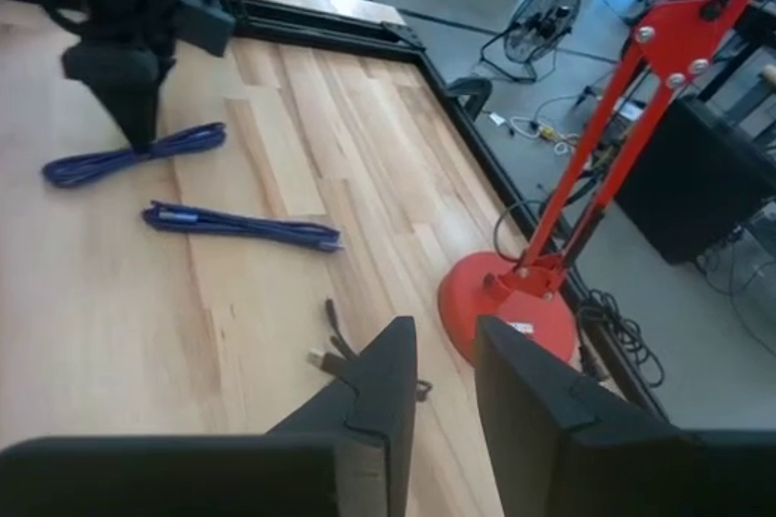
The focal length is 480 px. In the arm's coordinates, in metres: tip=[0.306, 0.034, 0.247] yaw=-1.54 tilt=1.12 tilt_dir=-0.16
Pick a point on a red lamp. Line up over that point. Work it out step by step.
Red lamp: pixel (528, 303)
Going straight down, the gripper lands: below the image
Gap right in the image ≈ 0.220 m
Gap up in the image ≈ 0.227 m
Image right, in the arm's axes = (cos(yaw), sin(yaw)) = (cos(-1.54), sin(-1.54)) = (0.031, -1.000)
Image up, in the arm's axes = (-sin(yaw), cos(yaw)) = (1.000, 0.031)
Move = gap right * image right + gap up * image up = 0.220 * (0.031, -1.000) + 0.227 * (1.000, 0.031) = (0.234, -0.213) m
Target = tip + move = (0.306, 0.034) + (0.234, -0.213) = (0.540, -0.179) m
Length of the move = sqrt(0.234^2 + (-0.213)^2) = 0.316 m
Lined up already (within 0.02 m)? 0.316 >= 0.02, so no
